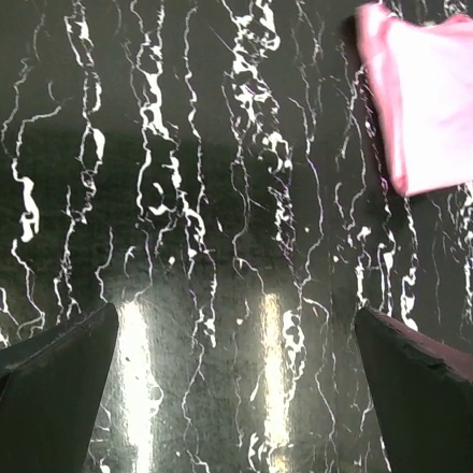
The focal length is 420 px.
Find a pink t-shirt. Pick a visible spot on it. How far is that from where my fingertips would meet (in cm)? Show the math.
Where the fingertips would meet: pixel (237, 316), depth ~ 14.9 cm
Pink t-shirt: pixel (440, 103), depth ~ 52.6 cm
Forward = object depth - fingertip depth = 52.6 - 14.9 = 37.7 cm
Right of the fingertips ~ 25.2 cm
Down from the fingertips ~ -22.0 cm
Distance = sqrt(forward**2 + right**2 + down**2) = sqrt(37.7**2 + 25.2**2 + (-22.0)**2) = 50.4 cm
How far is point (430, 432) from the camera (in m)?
0.093
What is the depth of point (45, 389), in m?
0.096
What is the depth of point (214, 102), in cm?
41.8
